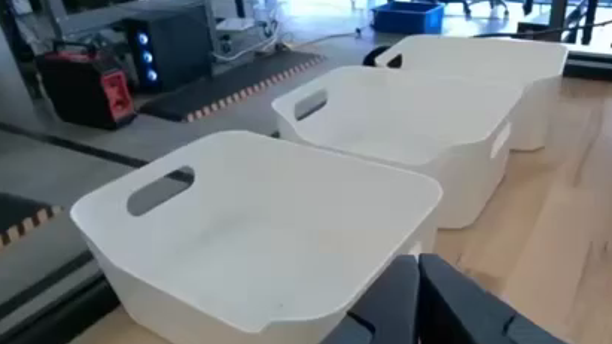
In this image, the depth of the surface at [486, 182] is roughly thirty-eight centimetres.
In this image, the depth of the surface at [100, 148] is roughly two hundred seventy-one centimetres.
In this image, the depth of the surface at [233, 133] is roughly thirty-eight centimetres.
